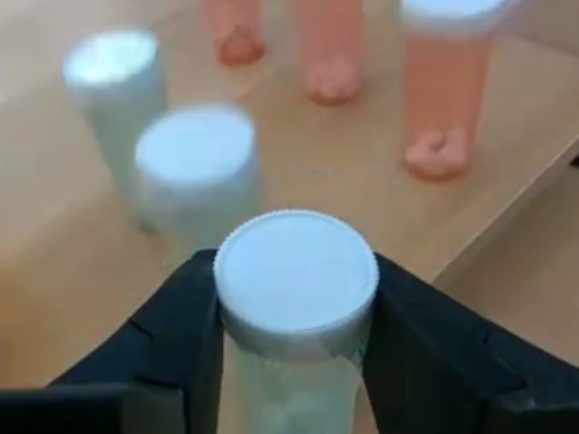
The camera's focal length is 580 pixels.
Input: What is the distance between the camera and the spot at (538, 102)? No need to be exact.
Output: 0.22 metres
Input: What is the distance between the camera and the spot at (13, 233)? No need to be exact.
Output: 0.19 metres
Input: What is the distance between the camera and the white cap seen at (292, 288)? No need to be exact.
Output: 0.09 metres
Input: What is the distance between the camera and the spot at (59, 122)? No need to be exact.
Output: 0.24 metres
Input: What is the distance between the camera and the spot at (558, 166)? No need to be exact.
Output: 0.20 metres
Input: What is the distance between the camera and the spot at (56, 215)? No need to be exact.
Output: 0.20 metres
